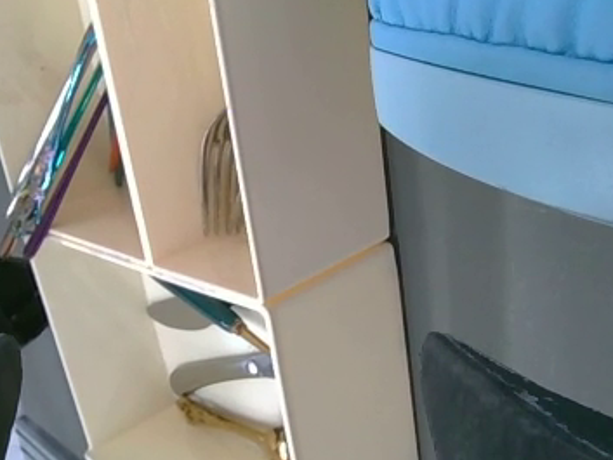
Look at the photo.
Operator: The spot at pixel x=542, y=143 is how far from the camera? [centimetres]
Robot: Its depth is about 12.1 cm.
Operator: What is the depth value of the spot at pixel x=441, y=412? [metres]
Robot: 0.137 m or so.
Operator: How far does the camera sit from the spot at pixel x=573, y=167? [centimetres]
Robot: Roughly 11.7 cm from the viewpoint.
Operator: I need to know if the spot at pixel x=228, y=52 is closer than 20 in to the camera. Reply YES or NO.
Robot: YES.
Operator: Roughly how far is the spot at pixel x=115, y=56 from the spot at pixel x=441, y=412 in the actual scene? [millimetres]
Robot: 189 mm or so.
